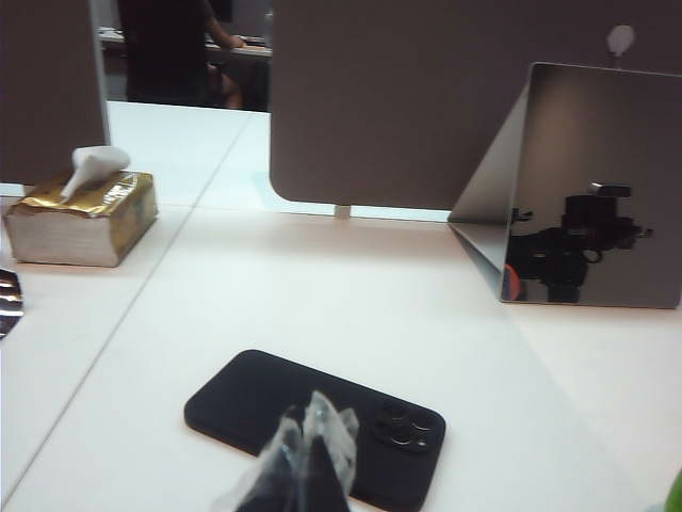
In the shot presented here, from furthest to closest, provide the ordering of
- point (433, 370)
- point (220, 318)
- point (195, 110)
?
point (195, 110) → point (220, 318) → point (433, 370)

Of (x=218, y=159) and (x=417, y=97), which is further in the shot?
(x=218, y=159)

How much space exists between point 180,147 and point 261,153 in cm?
14.6

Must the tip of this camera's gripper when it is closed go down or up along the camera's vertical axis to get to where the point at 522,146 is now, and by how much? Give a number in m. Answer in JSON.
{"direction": "up", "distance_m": 0.144}

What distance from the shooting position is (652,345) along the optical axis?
445mm

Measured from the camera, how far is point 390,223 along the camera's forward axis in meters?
0.660

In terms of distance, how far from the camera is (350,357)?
0.391 meters

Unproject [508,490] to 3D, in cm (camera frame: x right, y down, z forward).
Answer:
(9.5, 13.9, 29.1)

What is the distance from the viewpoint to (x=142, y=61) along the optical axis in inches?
90.31

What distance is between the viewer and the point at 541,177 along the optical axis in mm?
472

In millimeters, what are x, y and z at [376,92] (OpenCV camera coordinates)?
(32, -199, 585)

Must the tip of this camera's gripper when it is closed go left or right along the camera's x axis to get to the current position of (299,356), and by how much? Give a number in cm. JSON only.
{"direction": "left", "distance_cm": 3.1}

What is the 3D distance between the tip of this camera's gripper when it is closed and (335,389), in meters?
0.253

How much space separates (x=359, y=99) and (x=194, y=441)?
43.1 cm

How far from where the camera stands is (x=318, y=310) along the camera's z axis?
1.471 ft

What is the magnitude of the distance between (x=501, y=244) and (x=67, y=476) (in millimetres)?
426

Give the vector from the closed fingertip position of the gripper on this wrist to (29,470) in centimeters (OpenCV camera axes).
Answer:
(-17.4, 8.4, 18.1)

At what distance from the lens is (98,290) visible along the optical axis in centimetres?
45.0

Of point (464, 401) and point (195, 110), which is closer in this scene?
point (464, 401)

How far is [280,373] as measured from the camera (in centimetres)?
35.3

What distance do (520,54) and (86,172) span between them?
502 millimetres

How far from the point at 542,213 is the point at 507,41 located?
0.231 meters

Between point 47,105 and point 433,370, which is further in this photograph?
point 47,105

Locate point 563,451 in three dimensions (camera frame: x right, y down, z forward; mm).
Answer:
(141, 128, 321)

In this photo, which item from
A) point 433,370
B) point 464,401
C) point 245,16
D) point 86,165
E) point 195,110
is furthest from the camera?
point 245,16

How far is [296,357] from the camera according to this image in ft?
1.266

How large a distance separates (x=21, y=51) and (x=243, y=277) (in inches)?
13.80
